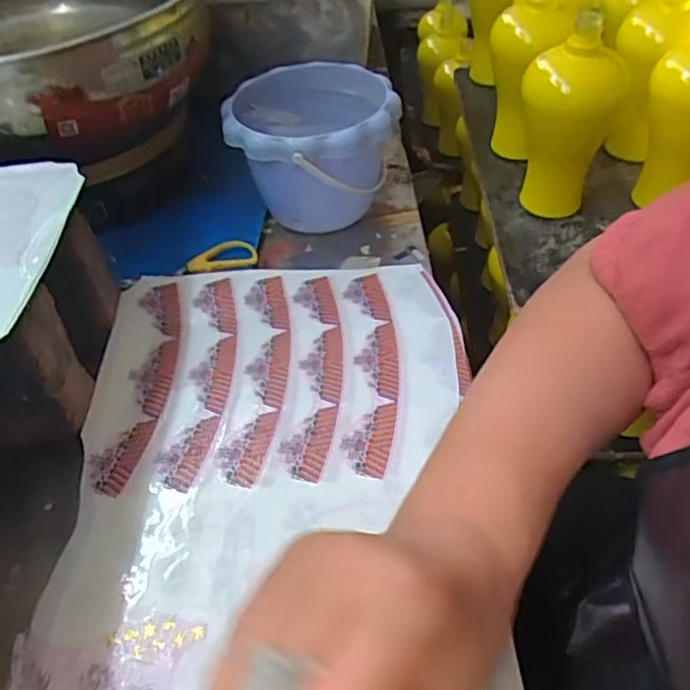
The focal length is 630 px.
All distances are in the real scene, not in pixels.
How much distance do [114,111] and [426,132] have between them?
1012 millimetres

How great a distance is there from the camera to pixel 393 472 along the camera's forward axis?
0.42 m

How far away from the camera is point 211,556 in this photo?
15.19 inches

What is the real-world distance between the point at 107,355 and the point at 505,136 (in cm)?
59.1

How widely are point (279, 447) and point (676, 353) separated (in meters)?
0.26

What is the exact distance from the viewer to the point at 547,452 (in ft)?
0.96

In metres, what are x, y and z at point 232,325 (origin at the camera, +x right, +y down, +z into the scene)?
(-0.095, -0.016, 0.531)

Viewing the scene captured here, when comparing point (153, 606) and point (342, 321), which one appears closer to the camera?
point (153, 606)

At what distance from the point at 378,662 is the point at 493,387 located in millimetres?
177

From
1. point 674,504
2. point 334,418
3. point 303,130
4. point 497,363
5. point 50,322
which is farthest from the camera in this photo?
point 303,130

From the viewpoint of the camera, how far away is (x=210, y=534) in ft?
1.30

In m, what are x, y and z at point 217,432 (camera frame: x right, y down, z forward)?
(-0.092, 0.063, 0.452)

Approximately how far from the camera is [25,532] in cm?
41.1

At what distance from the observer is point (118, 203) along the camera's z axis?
0.62 meters

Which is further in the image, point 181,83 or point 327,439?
point 181,83

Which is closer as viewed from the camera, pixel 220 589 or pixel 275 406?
pixel 220 589

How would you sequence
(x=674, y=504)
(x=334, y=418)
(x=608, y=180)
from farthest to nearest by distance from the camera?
(x=608, y=180) > (x=334, y=418) > (x=674, y=504)

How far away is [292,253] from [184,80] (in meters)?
0.18

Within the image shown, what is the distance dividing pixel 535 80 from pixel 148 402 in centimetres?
48.3

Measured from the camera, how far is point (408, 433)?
43.9cm

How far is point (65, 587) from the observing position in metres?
0.38

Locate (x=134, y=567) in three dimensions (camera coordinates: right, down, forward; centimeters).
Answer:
(-12.9, 13.6, 38.5)

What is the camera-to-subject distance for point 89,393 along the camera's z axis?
0.45 meters
